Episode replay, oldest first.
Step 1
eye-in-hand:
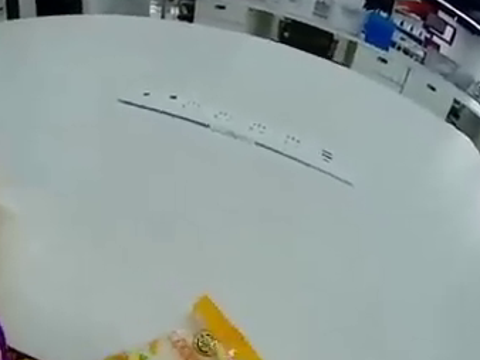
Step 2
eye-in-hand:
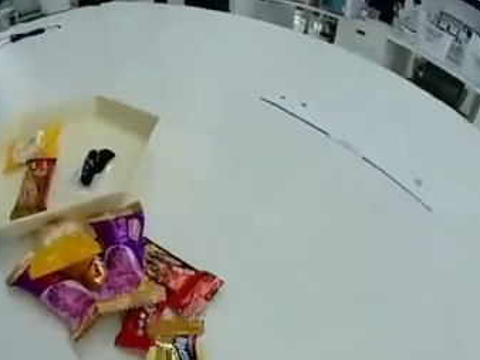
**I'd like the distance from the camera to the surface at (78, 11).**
Depth: 1275 mm.

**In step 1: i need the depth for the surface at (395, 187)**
339 mm.

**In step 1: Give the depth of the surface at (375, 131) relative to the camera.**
I'd say 461 mm.

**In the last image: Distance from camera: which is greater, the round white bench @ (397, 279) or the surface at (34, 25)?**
Farther: the surface at (34, 25)

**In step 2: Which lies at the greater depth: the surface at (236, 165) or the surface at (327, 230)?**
The farther one is the surface at (236, 165).

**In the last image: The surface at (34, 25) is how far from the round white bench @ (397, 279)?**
Estimated: 1594 mm.

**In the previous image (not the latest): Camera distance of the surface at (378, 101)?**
610 mm.

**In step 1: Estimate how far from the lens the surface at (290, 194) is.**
272 mm, roughly.

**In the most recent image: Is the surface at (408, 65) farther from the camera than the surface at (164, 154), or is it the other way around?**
That's the surface at (408, 65).

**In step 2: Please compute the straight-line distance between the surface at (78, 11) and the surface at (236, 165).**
Best guess: 1561 mm.

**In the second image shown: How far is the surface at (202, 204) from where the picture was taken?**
I'd estimate 264 mm.

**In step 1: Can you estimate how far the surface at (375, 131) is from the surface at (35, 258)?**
About 489 mm, straight-line.

